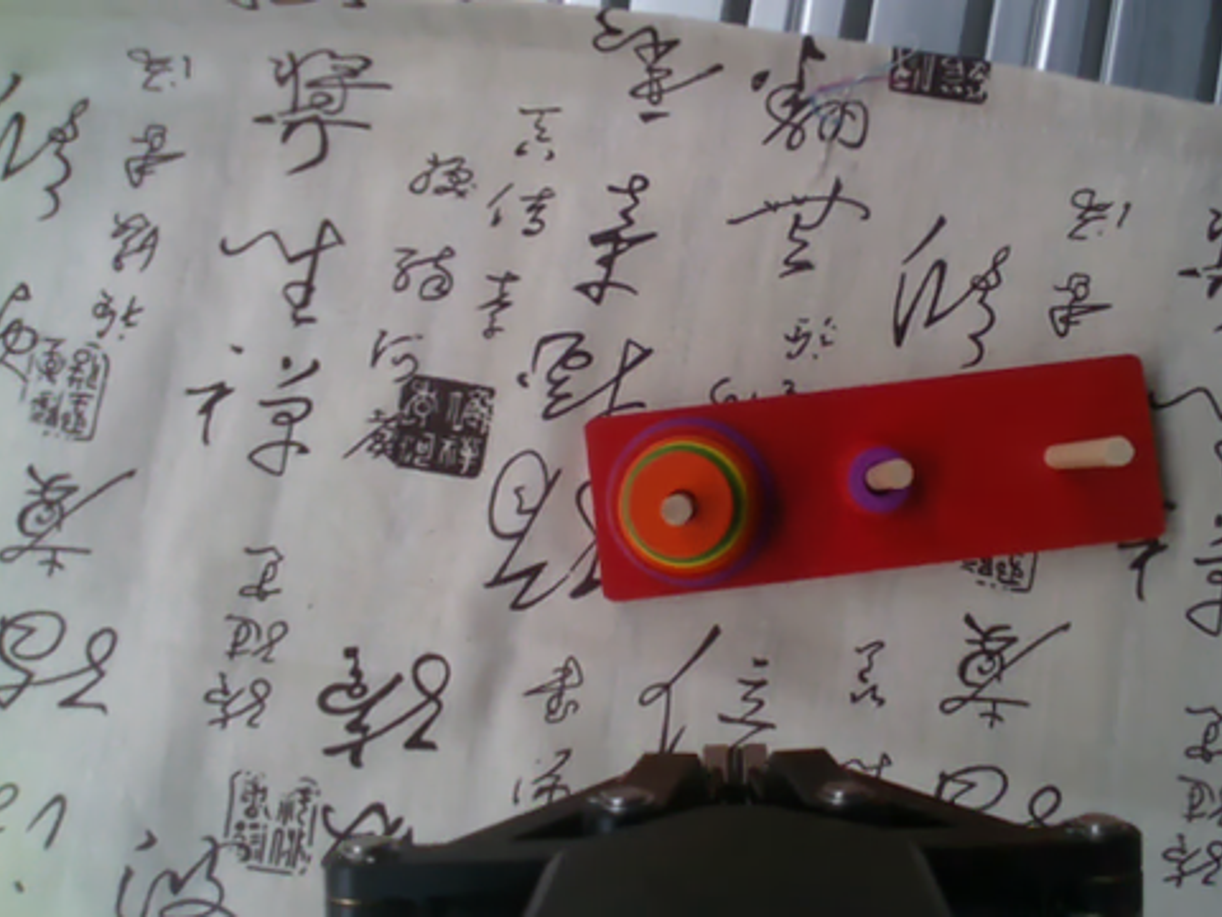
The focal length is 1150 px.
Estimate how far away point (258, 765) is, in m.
0.366
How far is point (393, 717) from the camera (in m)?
0.366
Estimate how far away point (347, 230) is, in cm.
37.6
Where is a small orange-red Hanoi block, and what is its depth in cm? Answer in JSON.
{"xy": [739, 505], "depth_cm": 33.1}
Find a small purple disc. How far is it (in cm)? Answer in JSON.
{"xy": [877, 500], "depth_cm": 34.6}
